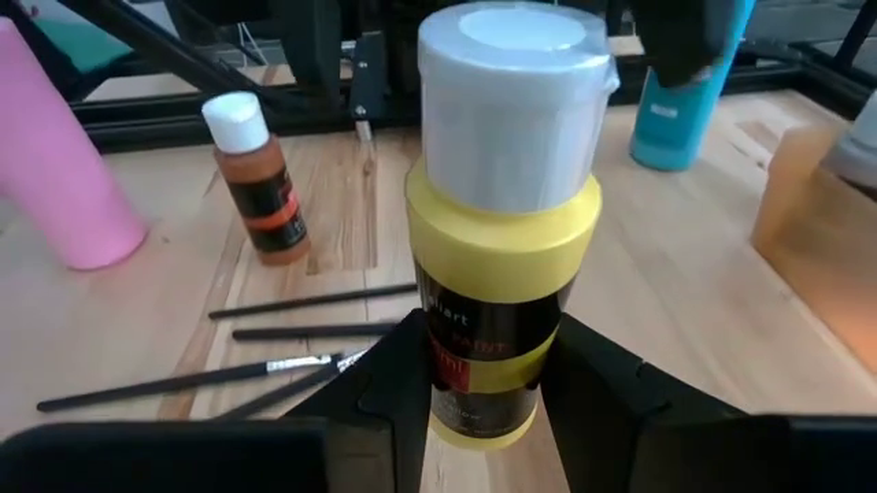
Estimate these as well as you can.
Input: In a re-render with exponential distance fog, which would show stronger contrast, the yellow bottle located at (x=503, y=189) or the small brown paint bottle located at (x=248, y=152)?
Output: the yellow bottle
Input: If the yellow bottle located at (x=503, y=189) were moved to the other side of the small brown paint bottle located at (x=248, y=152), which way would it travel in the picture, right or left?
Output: left
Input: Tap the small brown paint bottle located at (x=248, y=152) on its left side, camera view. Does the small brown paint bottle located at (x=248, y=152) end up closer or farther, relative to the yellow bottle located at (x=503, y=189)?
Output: closer
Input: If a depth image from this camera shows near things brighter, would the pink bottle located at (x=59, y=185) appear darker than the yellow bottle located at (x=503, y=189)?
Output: yes
